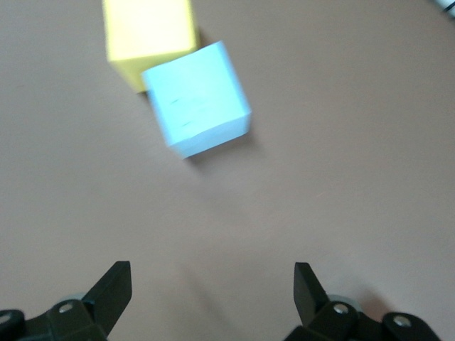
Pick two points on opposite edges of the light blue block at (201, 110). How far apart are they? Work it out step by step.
True size ~ 7.5 cm
Endpoints: (181, 57), (215, 145)
Size in pixels = sqrt((215 - 181)**2 + (145 - 57)**2) = 94 px
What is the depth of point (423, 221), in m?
0.242
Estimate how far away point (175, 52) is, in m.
0.204
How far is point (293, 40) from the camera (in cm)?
26.3
